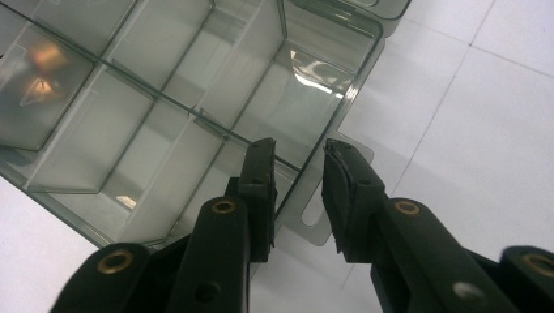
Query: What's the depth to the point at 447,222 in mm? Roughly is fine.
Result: 132
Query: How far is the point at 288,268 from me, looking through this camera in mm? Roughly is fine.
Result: 138
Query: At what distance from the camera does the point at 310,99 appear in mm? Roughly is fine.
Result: 147
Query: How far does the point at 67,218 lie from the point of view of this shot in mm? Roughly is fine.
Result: 116
